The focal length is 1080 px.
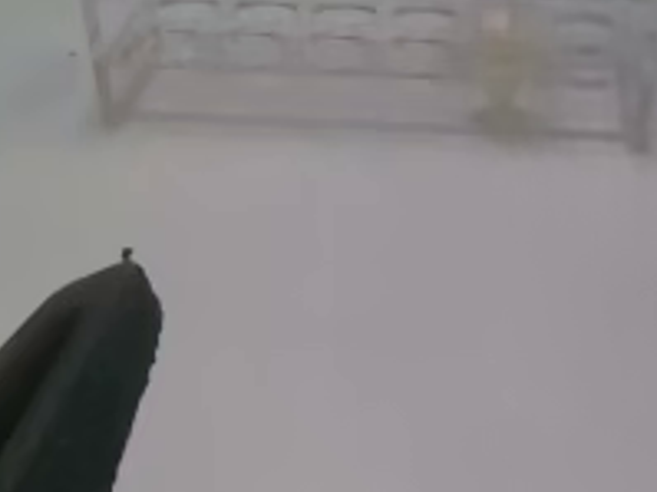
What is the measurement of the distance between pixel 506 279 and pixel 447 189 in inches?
2.55

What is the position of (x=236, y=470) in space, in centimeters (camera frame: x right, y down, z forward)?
(-2.6, 6.5, 31.0)

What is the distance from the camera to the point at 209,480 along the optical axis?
0.308 m

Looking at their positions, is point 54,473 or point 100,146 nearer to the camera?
point 54,473

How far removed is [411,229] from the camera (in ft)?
1.353

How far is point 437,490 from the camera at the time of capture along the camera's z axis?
0.298 metres

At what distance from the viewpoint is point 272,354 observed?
353 mm

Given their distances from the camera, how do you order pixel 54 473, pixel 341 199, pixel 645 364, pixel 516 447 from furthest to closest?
pixel 341 199, pixel 645 364, pixel 516 447, pixel 54 473

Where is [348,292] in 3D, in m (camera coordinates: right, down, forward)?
(0.008, 0.017, 0.381)

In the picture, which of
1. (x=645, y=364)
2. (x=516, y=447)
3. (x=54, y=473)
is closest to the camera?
(x=54, y=473)

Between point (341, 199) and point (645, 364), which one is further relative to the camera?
point (341, 199)

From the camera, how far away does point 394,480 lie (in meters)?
0.303

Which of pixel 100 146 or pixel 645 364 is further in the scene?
pixel 100 146

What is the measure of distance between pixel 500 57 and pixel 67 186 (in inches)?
7.23

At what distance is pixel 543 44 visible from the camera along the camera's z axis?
456 mm

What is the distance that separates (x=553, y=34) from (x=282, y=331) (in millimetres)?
184

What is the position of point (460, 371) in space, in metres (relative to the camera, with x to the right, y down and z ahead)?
(0.043, 0.041, 0.341)

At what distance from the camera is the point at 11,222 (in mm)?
429

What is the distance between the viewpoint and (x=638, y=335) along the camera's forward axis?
0.351m

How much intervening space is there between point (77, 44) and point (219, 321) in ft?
0.813

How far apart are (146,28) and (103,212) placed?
0.364ft

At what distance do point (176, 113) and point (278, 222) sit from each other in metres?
0.104

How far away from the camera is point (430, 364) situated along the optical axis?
345 millimetres
